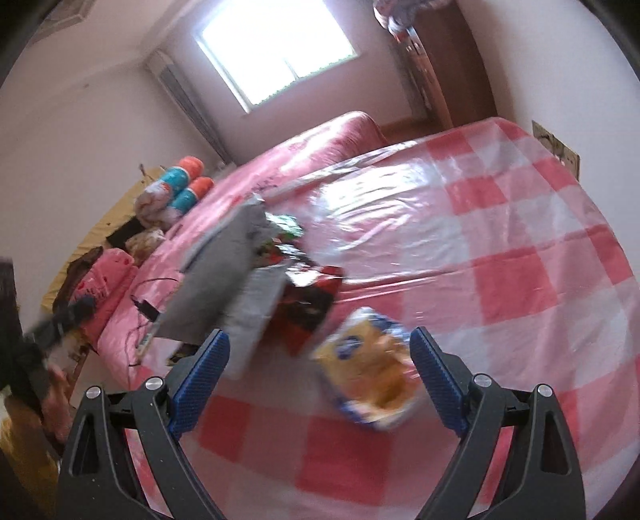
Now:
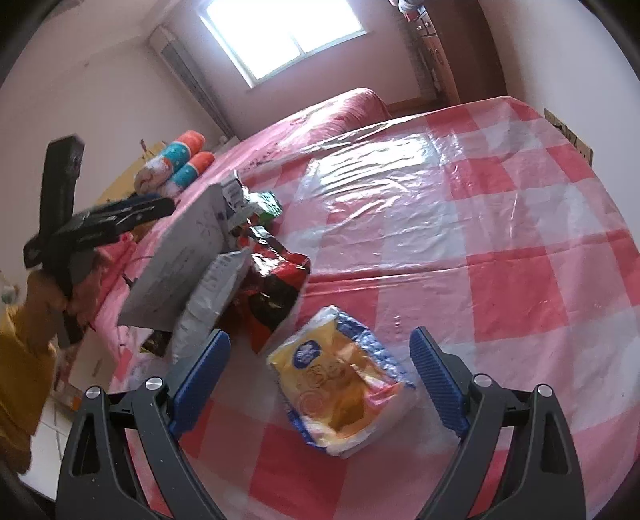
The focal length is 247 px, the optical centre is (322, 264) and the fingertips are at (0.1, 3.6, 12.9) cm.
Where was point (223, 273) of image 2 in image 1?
[266, 284]
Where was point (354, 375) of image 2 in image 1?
[391, 360]
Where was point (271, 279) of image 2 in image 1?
[308, 289]
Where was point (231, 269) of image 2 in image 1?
[274, 279]
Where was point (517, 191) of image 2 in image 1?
[509, 203]
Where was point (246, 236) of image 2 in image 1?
[276, 253]
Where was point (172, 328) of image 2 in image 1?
[201, 340]
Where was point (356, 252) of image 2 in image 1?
[377, 264]
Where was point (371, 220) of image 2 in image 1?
[387, 236]
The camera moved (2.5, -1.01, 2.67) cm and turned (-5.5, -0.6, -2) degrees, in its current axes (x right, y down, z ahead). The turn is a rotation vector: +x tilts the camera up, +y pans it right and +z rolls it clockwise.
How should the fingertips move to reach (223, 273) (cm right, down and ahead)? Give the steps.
In image 1: (266, 284)
Lens distortion: too large to triangulate
Depth by eye: about 14.9 cm
Right of the camera: about -6.4 cm
Down from the camera: about 0.6 cm
Offset = (right, down, depth) - fingertips = (-6.4, 0.6, 14.9) - (0.1, 3.6, 12.9) = (-6.5, -3.0, 2.0) cm
Would closing now pinch that exact spot? no
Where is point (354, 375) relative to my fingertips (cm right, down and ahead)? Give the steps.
In image 1: (391, 360)
Lens distortion: small
Without the rotation = (391, 360) rotated by (5.5, 0.6, 2) degrees = (389, 336)
Disparity in y = 336 - 375 = -39 px
Pixels from centre = 336 - 264 = 72 px
Depth = (focal length * move down - pixels from centre * move ahead) / disparity = (247 * (-1.01) - 72 * 2.67) / (-39) = (-249.47 - 192.24) / (-39) = -441.71 / (-39) = 11.3 cm
Right of the camera: about 1.6 cm
Down from the camera: about 5.5 cm
Offset = (right, down, depth) - fingertips = (1.6, 5.5, 11.3) - (0.1, 3.6, 12.9) = (1.5, 1.9, -1.6) cm
Would closing now pinch that exact spot? maybe
